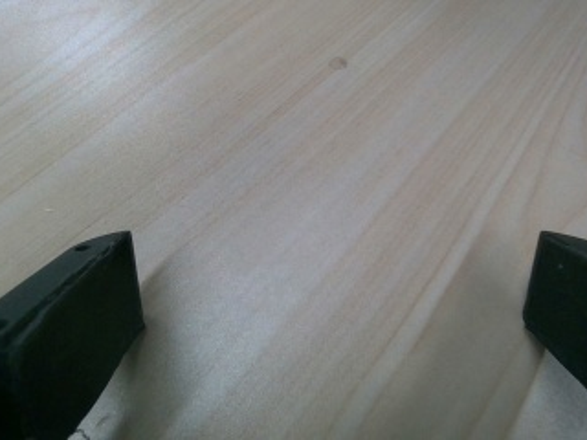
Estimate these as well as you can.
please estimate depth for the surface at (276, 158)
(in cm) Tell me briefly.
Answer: The surface at (276, 158) is at a depth of 12.2 centimeters.
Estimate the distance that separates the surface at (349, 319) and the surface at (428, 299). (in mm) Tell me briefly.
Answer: Between the surface at (349, 319) and the surface at (428, 299), the distance is 21 millimeters.
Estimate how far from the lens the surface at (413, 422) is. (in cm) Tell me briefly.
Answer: From where the picture was taken, the surface at (413, 422) is about 8.8 centimeters away.
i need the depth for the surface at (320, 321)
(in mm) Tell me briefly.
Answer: The distance from the camera to the surface at (320, 321) is 100 millimeters.
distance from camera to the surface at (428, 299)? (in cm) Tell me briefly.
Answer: Measured from the camera, the surface at (428, 299) is 10.2 centimeters away.
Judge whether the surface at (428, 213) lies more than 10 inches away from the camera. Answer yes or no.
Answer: No.
